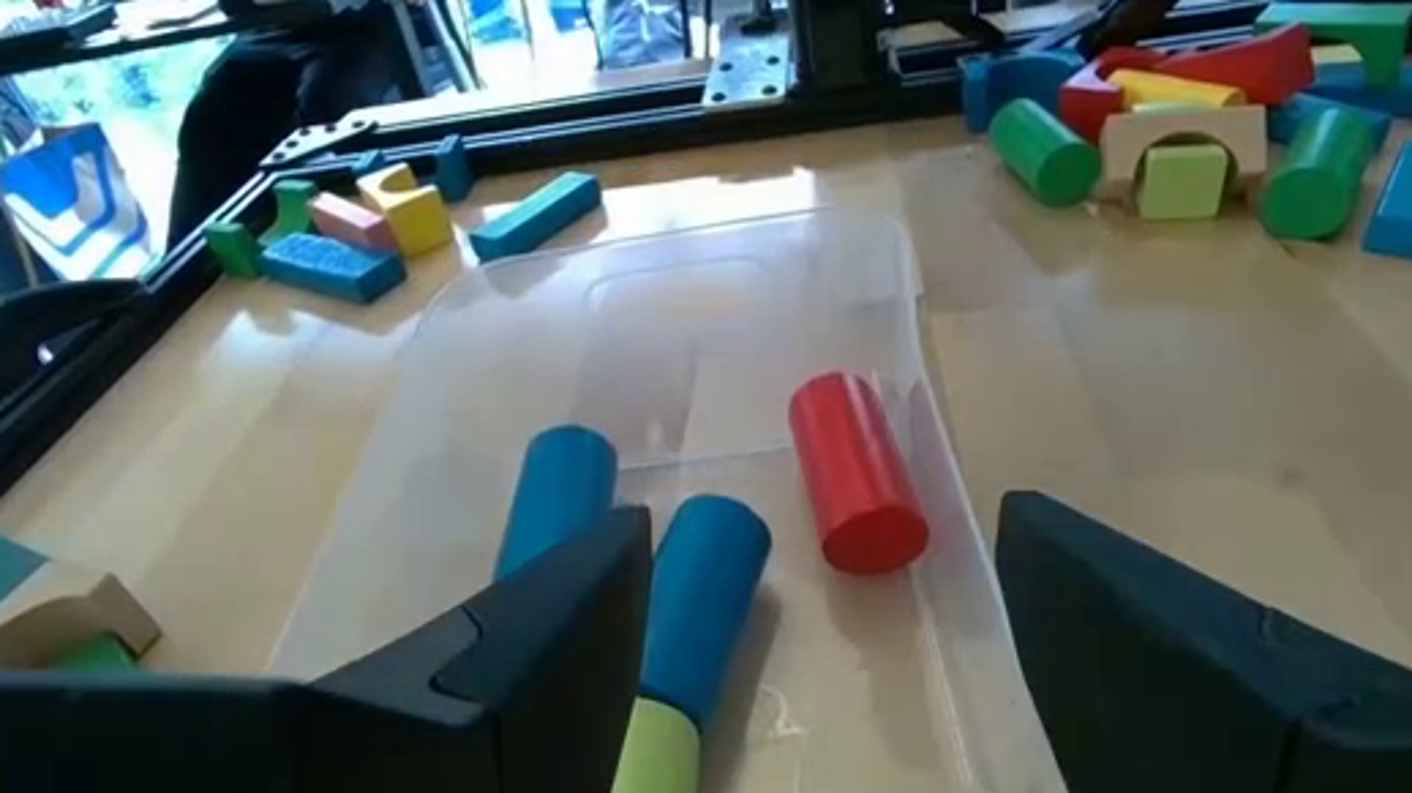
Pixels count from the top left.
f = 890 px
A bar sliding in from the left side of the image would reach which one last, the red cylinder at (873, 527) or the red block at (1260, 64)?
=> The red block.
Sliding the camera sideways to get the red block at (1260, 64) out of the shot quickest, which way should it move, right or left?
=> Left.
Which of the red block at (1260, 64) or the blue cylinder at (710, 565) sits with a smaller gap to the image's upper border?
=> The red block.
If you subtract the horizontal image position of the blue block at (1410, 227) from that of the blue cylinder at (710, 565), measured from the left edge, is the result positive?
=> No.
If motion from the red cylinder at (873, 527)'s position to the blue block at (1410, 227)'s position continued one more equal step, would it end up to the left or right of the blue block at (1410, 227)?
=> Right.
